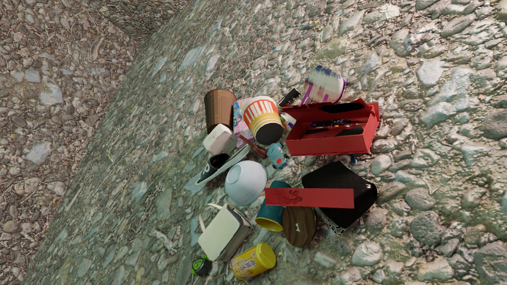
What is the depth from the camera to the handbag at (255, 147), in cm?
116.0
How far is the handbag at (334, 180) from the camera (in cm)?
84.6
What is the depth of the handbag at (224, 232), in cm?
108.1
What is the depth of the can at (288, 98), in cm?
123.1
